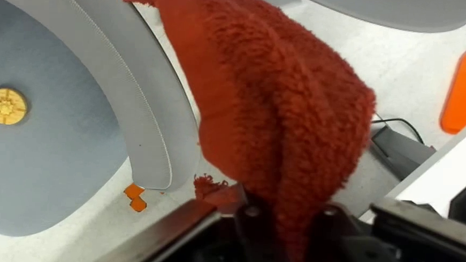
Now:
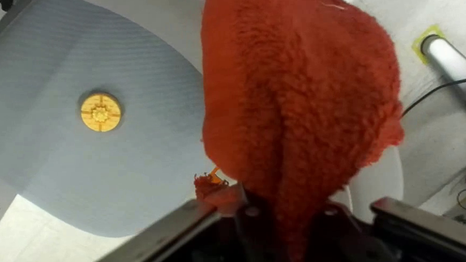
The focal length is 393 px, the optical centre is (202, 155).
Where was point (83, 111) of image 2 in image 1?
out of view
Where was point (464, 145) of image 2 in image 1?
[370, 184]
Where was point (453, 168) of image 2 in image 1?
[363, 205]
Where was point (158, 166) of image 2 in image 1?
[60, 164]
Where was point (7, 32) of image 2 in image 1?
out of view
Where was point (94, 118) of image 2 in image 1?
out of view
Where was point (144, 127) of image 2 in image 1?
[48, 124]
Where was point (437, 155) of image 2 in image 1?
[347, 192]
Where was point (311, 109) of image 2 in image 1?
moved
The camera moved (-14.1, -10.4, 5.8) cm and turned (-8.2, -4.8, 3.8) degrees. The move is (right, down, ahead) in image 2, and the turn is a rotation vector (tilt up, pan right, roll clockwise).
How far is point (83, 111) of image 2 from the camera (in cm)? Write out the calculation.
In image 1: out of view, so can't triangulate
Estimated depth ≈ 71.2 cm
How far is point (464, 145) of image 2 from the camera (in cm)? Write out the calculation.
In image 1: (370, 184)
Lens distortion: small
Corrected for the turn = (370, 184) rotated by (8.2, 4.8, -3.8) degrees = (411, 115)
Disparity in x = 411 - 464 = -53 px
Pixels from centre = 411 - 202 = 209 px
Depth = (focal length · move right - pixels from centre · move ahead) / disparity = (393 · (-14.1) - 209 · 5.8) / (-53) = (-5541.3 - 1212.2) / (-53) = -6753.5 / (-53) = 127.4 cm
